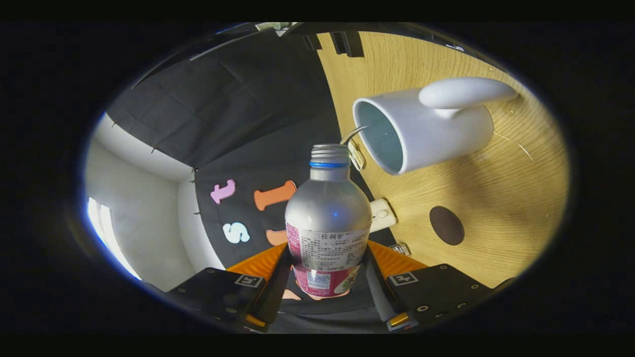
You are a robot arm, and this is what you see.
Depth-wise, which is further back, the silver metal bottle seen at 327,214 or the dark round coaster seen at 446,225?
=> The dark round coaster
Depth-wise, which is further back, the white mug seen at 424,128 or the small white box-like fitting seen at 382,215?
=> The small white box-like fitting
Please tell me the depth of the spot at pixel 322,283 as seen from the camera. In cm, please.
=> Approximately 11 centimetres
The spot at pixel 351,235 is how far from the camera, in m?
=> Approximately 0.10 metres
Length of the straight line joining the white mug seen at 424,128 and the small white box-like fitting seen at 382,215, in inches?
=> Approximately 19 inches
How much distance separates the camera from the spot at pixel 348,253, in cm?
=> Approximately 10 centimetres
